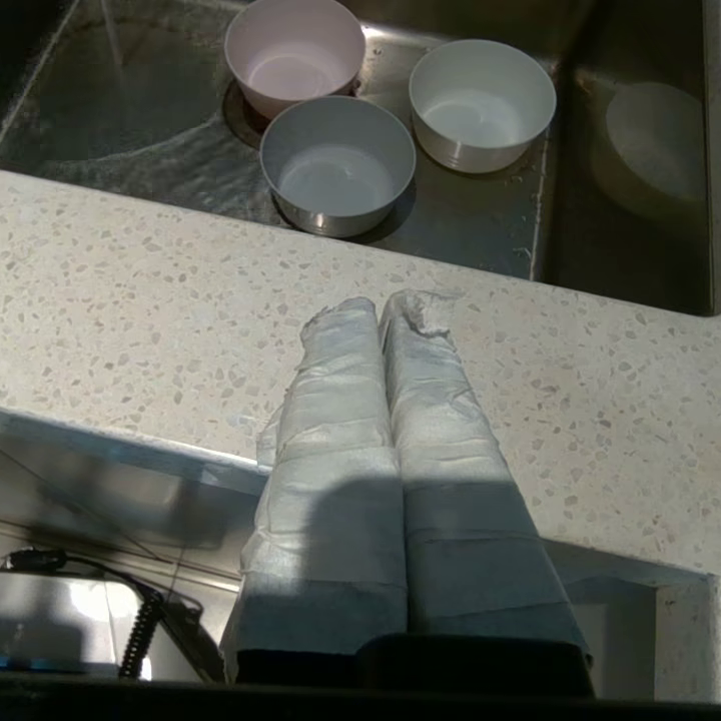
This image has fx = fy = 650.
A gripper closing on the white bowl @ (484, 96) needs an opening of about 12 centimeters.
